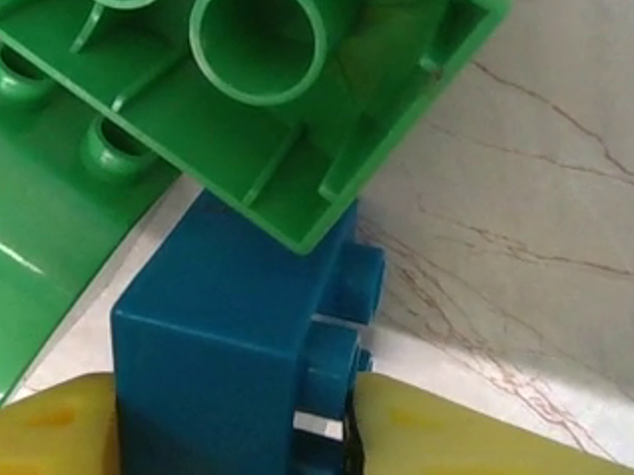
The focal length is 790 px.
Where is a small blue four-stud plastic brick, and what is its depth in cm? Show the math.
Location: (236, 328)
Endpoints: (115, 360), (346, 394)
Size in pixels = sqrt((346 - 115)**2 + (394 - 360)**2) = 233 px
Real size ~ 2.3 cm
Distance = focal length * real size / size in pixels = 790 * 2.3 / 233 = 7.8 cm
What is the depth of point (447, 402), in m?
0.080
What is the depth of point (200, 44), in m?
0.074
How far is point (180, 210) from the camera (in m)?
0.110
